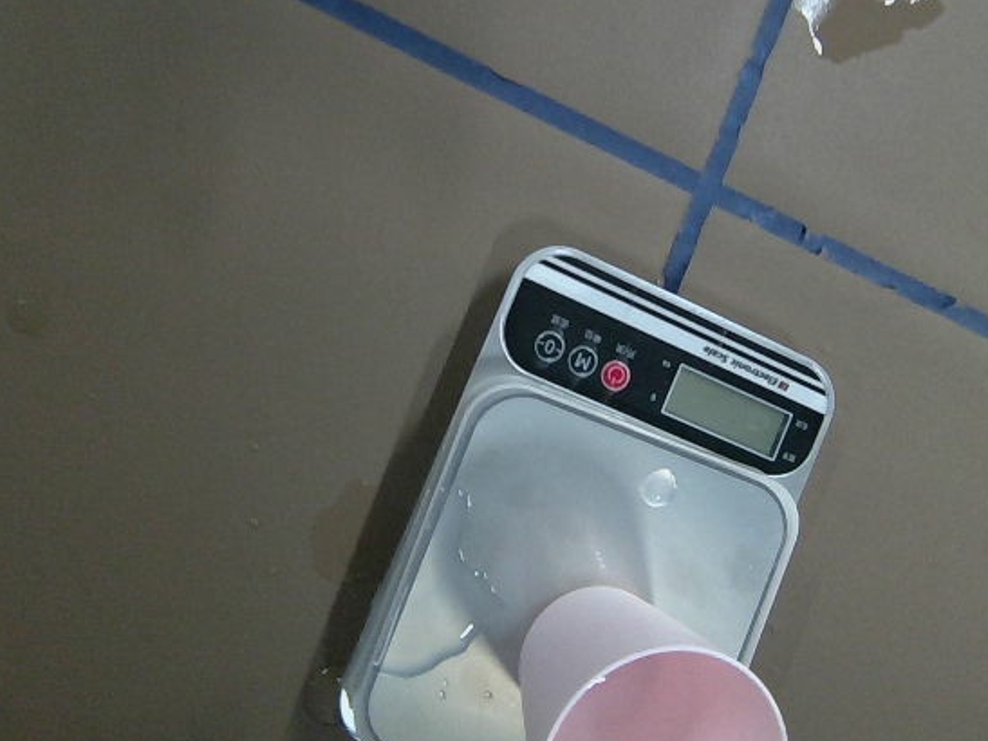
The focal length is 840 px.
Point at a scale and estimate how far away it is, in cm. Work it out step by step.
Position in the image: (708, 402)
Edge pixels: (426, 482), (763, 625)
Size in pixels = sqrt((763 - 426)**2 + (625 - 482)**2) = 366 px
True size ~ 17.2 cm
Depth = focal length * true size / size in pixels = 840 * 17.2 / 366 = 39.5 cm
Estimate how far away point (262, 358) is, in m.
0.34
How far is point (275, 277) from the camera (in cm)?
34.5
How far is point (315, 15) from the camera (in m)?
0.35
